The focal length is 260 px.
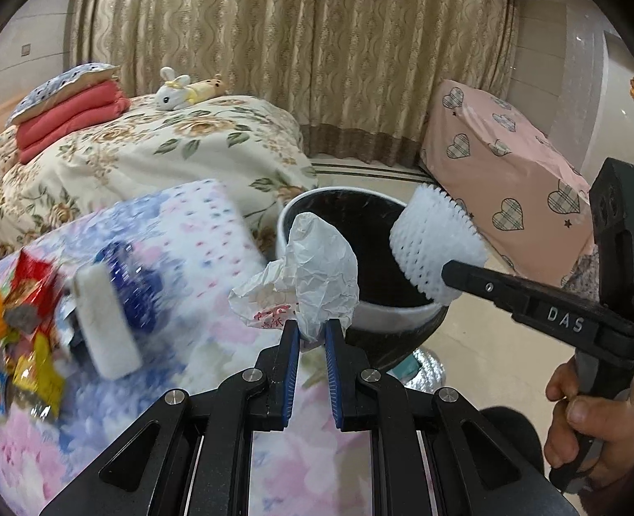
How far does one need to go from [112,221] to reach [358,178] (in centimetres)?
154.9

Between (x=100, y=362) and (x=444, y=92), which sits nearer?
(x=100, y=362)

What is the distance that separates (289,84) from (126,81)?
1167 mm

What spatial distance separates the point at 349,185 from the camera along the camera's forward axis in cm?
153.4

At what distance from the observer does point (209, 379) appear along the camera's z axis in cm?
16.3

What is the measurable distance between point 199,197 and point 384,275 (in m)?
0.29

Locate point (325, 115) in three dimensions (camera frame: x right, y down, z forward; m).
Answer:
(0.069, -1.004, 1.610)

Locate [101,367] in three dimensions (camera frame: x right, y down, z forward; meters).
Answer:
(-0.155, 0.079, 0.122)

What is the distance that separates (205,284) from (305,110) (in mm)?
1667

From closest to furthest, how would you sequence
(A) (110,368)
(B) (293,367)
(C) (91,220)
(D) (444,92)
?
(B) (293,367)
(A) (110,368)
(C) (91,220)
(D) (444,92)

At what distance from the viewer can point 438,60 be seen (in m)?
1.30

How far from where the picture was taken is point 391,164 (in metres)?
1.88

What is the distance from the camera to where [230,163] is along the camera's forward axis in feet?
1.99

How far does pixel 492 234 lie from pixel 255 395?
61.64 inches

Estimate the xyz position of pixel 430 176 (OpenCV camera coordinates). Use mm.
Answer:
(916, -654, 1852)

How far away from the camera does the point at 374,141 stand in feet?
5.75

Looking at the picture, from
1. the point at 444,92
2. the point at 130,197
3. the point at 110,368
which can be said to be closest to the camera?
the point at 110,368

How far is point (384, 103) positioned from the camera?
5.145 feet

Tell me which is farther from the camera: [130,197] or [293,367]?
[130,197]

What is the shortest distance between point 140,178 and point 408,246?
70.5 centimetres

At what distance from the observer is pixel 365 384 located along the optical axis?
2.87 inches

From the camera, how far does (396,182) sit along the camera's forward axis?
1.69 metres

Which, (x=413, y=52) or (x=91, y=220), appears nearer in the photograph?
(x=91, y=220)
